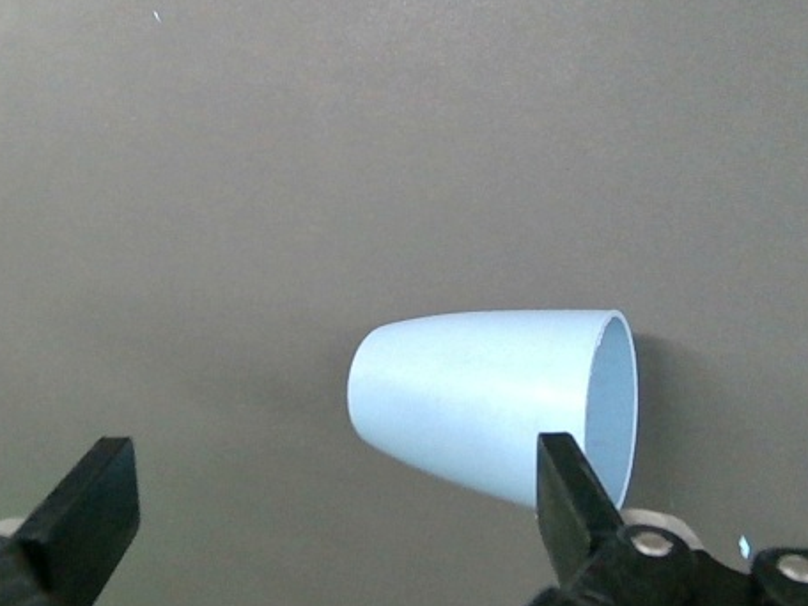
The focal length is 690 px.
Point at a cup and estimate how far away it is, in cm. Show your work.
Pixel: (454, 394)
Endpoints: (349, 408), (637, 408)
Size in pixels = 637 - 349 = 288 px
True size ≈ 11.6 cm
Depth = focal length × true size / size in pixels = 690 × 11.6 / 288 = 27.8 cm
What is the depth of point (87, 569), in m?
0.126
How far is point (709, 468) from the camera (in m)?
0.273
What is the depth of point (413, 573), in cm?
32.9
